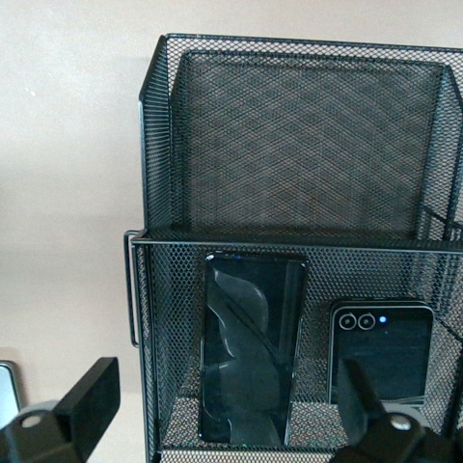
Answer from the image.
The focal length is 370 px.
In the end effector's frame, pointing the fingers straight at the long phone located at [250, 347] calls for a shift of 0.007 meters to the right and 0.034 meters down.
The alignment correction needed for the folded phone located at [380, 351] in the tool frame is 0.100 meters to the right and 0.037 meters down.
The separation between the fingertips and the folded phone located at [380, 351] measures 0.144 meters.
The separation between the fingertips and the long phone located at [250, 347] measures 0.106 meters.
